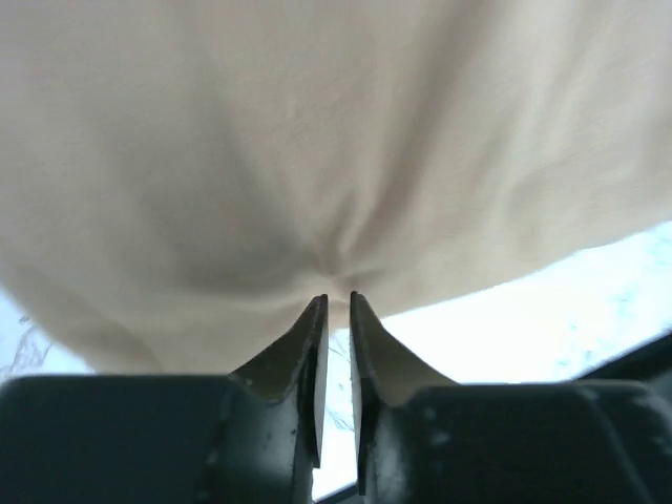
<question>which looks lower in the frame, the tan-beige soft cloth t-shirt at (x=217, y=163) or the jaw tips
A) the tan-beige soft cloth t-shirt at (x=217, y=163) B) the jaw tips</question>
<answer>B) the jaw tips</answer>
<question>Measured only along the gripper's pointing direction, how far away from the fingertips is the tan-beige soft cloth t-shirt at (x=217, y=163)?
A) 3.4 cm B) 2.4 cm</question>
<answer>A) 3.4 cm</answer>
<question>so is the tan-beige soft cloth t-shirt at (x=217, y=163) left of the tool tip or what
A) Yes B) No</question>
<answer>A) Yes</answer>
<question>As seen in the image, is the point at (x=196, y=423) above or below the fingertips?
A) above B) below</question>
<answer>B) below</answer>
